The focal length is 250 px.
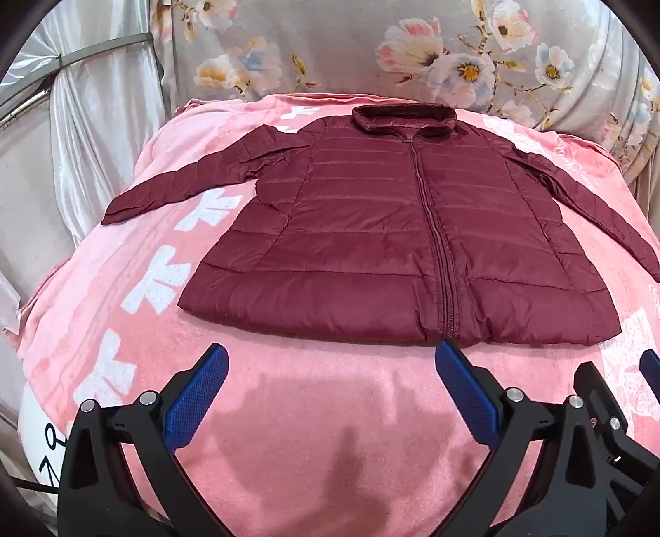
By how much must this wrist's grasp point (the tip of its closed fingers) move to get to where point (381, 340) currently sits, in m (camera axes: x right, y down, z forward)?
(0.040, 0.022, 0.057)

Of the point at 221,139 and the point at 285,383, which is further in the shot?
the point at 221,139

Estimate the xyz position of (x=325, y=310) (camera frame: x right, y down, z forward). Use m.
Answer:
(-0.003, 0.033, 0.195)

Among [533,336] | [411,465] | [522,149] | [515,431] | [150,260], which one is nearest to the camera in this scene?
[515,431]

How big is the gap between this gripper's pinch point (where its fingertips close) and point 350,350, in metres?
0.080

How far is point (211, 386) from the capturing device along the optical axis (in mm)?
90

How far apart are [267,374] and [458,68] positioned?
0.783 m

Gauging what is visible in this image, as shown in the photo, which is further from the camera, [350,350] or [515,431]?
[350,350]

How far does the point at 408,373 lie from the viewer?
181mm

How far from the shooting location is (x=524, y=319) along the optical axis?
16.7cm

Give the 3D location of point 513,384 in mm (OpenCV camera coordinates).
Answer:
(156, 100, 157)

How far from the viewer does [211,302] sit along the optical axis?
216 mm

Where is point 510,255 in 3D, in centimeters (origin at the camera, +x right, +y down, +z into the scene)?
(18.5, -1.1, 21.1)

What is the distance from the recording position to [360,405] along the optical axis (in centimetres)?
17.0

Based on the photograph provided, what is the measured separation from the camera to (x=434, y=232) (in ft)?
0.809

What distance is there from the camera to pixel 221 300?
0.215 metres

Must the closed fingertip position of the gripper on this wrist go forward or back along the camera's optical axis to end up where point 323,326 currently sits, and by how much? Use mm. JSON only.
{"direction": "forward", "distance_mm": 63}

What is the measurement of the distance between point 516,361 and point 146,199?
0.633 m

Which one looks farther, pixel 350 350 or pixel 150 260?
pixel 150 260

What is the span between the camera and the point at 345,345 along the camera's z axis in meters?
0.204

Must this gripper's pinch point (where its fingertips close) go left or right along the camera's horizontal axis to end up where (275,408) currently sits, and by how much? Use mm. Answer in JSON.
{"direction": "left", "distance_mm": 42}

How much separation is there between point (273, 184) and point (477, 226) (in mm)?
291

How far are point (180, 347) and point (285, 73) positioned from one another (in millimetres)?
736

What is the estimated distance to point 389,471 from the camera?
5.18 inches

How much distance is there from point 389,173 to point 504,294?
0.247 m

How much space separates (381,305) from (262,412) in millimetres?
126

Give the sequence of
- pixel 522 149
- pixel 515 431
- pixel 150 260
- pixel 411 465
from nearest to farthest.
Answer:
pixel 515 431 < pixel 411 465 < pixel 150 260 < pixel 522 149
